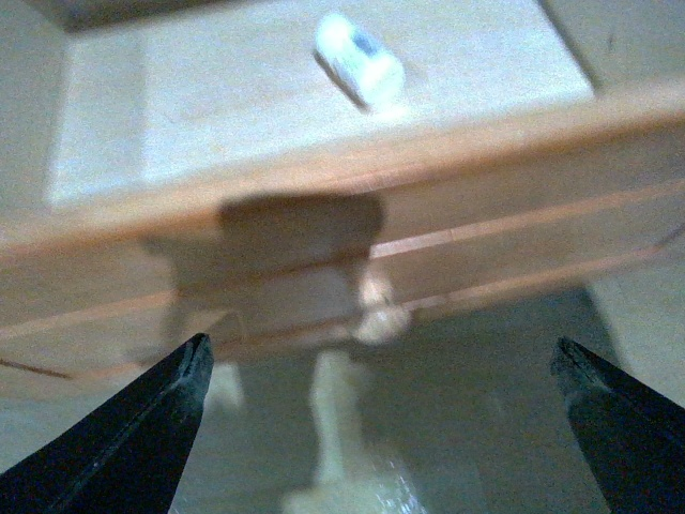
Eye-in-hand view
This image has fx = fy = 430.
How far is it from the point at x=176, y=133 over to the point at x=139, y=155? Report lengths in mm. Roughly is fine.
-> 26 mm
What's the depth to the point at x=546, y=35?
Options: 122 mm | 577 mm | 266 mm
-> 266 mm
What depth would a depth sensor at the camera report for the point at x=598, y=407?
Options: 713 mm | 85 mm | 172 mm | 351 mm
-> 85 mm
